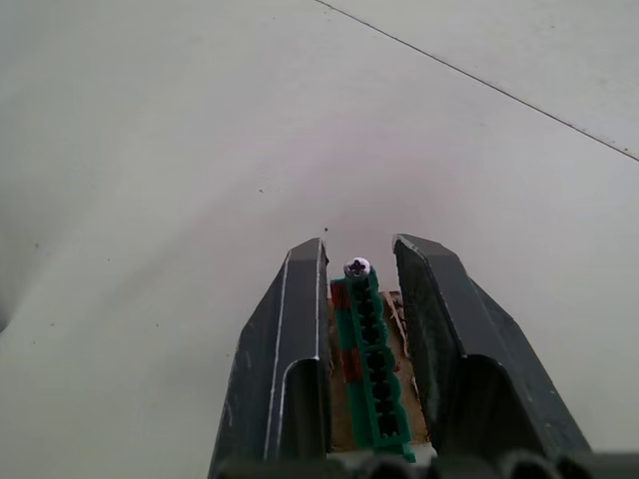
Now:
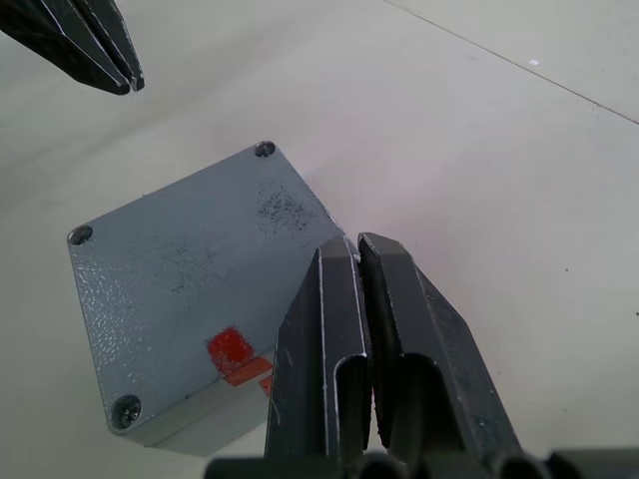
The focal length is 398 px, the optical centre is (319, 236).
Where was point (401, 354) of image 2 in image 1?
on the gripper
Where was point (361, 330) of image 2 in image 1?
on the gripper
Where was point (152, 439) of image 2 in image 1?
out of view
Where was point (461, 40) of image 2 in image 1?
out of view
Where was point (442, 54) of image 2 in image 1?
out of view
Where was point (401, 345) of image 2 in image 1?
on the gripper
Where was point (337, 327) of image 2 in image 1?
on the gripper
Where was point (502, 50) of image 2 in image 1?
out of view
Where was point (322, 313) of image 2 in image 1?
on the gripper
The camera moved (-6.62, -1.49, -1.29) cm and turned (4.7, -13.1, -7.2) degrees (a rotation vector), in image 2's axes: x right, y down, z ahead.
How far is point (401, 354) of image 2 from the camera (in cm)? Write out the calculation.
Same point in image 1: it moves with the camera, so can't triangulate
Estimated depth ≈ 5.9 cm
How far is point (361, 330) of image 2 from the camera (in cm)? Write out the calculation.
Same point in image 1: it moves with the camera, so can't triangulate
Estimated depth ≈ 6.3 cm
